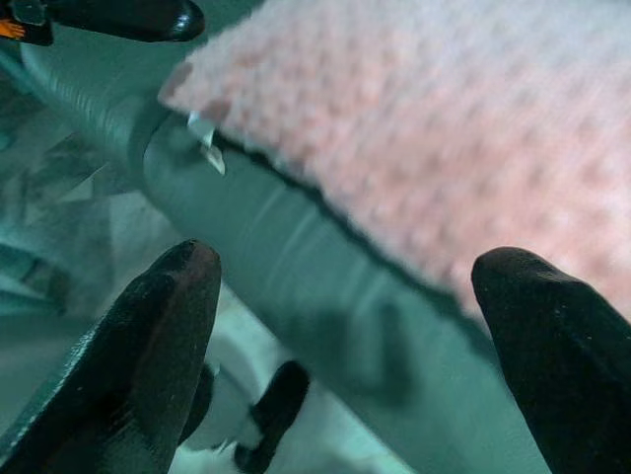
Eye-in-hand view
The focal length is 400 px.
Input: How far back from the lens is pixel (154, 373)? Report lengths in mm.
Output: Estimated at 65 mm.
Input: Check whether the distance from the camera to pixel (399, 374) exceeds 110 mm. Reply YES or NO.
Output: YES
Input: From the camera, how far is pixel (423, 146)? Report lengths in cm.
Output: It's roughly 19.7 cm from the lens.
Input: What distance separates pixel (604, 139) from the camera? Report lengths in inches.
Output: Roughly 6.4 in.
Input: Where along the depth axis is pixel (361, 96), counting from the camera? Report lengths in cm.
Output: 22.8 cm, roughly.
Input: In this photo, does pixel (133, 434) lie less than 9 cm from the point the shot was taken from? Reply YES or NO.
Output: YES
